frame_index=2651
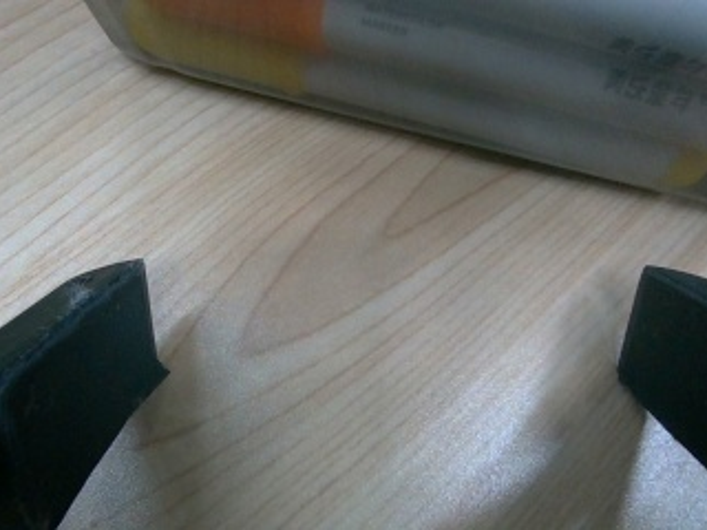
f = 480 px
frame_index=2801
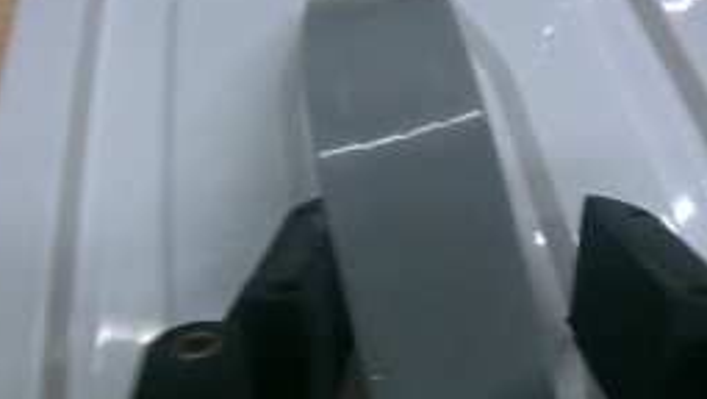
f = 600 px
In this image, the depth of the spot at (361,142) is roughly 8.6 centimetres.
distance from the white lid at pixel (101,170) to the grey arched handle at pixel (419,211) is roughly 8.3 centimetres
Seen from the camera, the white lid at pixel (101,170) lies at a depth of 13.6 centimetres.
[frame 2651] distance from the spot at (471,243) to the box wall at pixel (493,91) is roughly 3.4 centimetres
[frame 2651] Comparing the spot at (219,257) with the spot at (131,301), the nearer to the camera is the spot at (131,301).
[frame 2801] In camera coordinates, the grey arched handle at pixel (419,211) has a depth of 8.3 centimetres.
